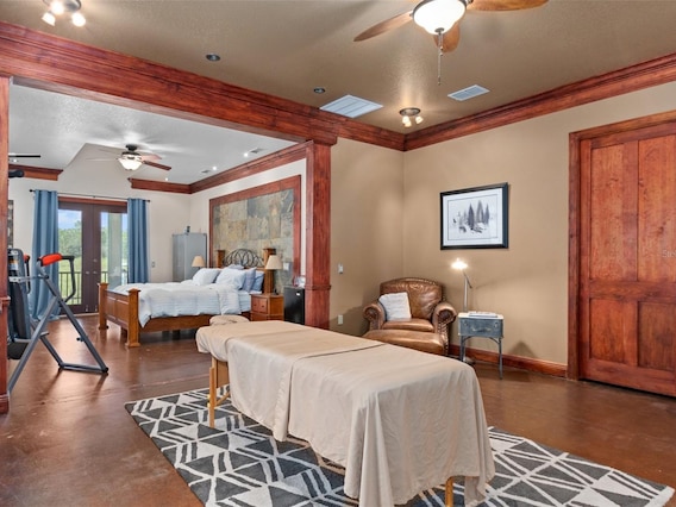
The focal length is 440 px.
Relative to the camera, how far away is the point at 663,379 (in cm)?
391

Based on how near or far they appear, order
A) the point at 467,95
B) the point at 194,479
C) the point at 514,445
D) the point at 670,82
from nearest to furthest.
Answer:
the point at 194,479
the point at 514,445
the point at 670,82
the point at 467,95

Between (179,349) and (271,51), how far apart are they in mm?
3874

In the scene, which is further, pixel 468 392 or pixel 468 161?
pixel 468 161

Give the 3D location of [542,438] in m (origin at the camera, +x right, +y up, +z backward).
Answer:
(1.37, -1.24, -2.99)

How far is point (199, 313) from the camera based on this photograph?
6.42m

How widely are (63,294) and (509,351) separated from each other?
839cm

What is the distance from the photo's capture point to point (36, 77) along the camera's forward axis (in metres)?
3.32

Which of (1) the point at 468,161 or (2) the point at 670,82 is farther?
(1) the point at 468,161

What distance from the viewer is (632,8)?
3.06 m

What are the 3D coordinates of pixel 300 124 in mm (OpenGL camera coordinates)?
(-430, 1470, -4973)

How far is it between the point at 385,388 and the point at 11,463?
225cm

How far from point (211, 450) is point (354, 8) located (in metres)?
3.04

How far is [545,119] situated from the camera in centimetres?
467

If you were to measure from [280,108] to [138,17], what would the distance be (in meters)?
1.90

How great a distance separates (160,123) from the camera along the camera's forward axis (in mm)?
5420

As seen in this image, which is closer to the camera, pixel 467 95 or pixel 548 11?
pixel 548 11

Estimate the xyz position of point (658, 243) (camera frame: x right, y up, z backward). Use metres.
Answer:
(2.82, 0.09, -3.95)

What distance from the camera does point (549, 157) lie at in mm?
4650

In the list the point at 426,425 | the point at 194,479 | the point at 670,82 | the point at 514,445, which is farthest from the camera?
the point at 670,82

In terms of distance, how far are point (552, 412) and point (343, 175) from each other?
3.39 metres

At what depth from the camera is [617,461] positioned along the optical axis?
2.67 m

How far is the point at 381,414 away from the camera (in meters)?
1.77
